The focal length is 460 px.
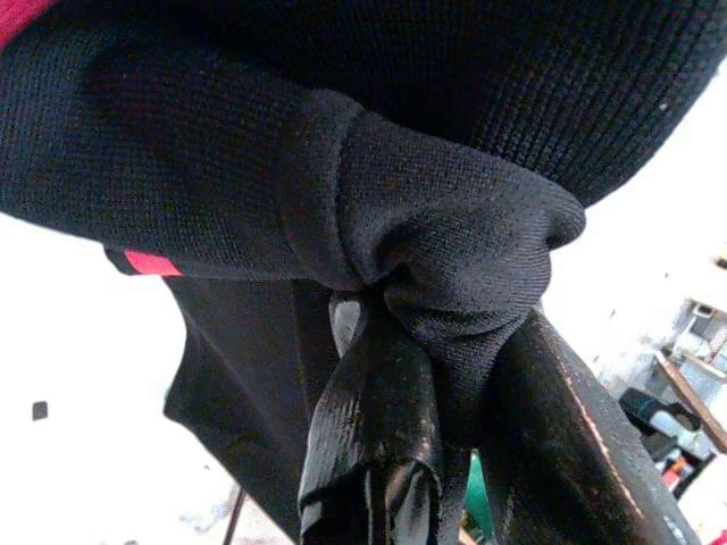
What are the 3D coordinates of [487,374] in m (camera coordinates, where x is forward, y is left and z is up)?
(0.068, -0.018, -0.016)

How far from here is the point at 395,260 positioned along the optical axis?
0.06 m

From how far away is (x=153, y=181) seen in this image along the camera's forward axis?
0.244 feet

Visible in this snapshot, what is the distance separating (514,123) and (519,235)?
0.01 m

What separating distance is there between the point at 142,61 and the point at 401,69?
3.9 centimetres

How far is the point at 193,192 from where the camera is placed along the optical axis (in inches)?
2.88

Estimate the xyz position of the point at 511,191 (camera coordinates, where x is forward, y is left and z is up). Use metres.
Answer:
(0.060, -0.019, 0.010)

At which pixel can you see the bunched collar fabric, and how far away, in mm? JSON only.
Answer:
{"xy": [454, 239], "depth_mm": 60}

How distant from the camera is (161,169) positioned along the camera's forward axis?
7.4 centimetres

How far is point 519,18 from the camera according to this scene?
6.1 centimetres

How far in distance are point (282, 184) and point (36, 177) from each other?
0.148ft

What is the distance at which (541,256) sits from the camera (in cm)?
6.4

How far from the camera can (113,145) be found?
7.5 cm

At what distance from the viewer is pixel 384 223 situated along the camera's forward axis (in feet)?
0.20

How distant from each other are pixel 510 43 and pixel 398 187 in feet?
0.08
